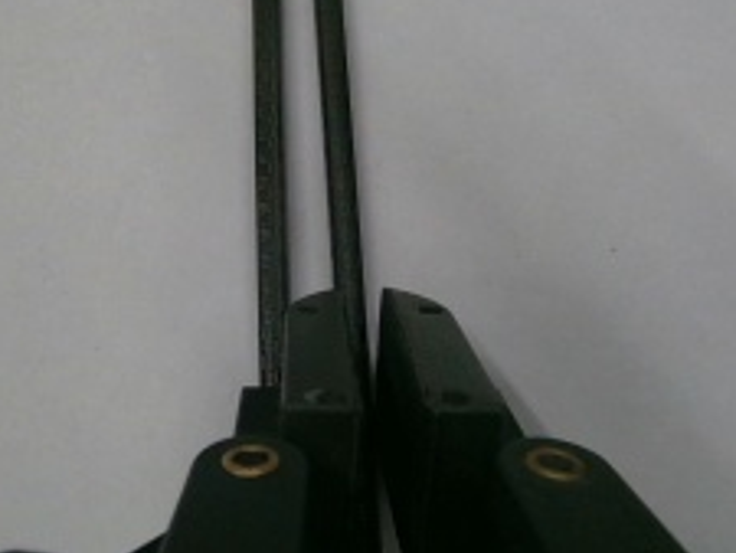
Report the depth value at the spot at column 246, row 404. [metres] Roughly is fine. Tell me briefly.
From where the picture was taken, the spot at column 246, row 404 is about 0.09m away.
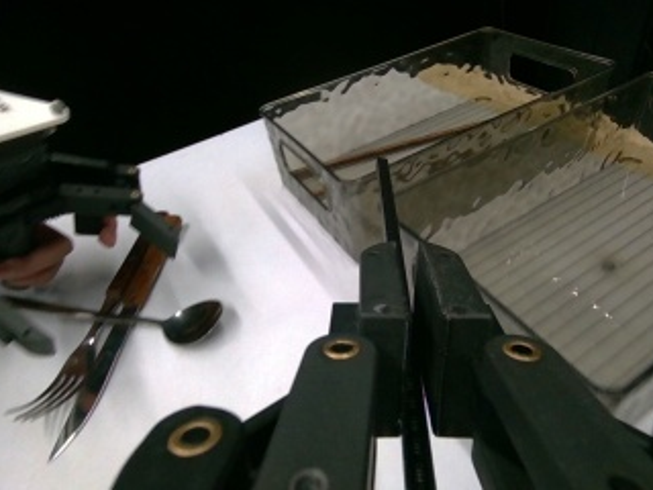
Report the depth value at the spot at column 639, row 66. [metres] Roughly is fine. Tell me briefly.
From where the picture was taken, the spot at column 639, row 66 is about 1.12m away.
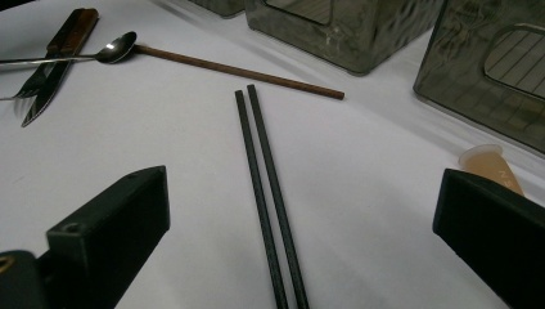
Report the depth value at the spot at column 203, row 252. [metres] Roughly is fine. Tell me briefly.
From where the picture was taken, the spot at column 203, row 252 is about 0.14m away.
